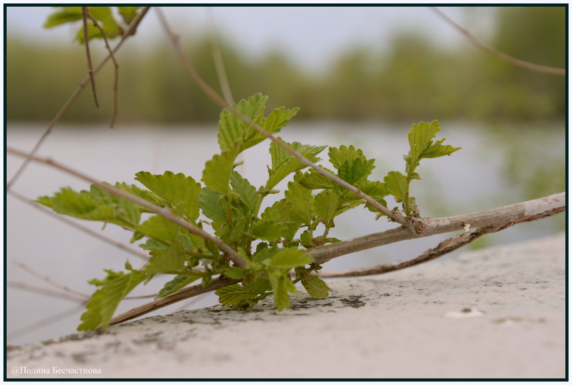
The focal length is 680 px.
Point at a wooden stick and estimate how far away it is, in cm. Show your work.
Pixel: (360, 244)
Endpoints: (110, 323), (563, 203)
Apparent size = sqrt((563 - 110)^2 + (323 - 203)^2) = 469 px
Real size: about 25.0 cm
Depth = focal length * real size / apparent size = 680 * 25.0 / 469 = 36.2 cm
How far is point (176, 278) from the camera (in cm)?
32.3
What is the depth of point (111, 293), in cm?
30.8
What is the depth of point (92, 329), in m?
0.310
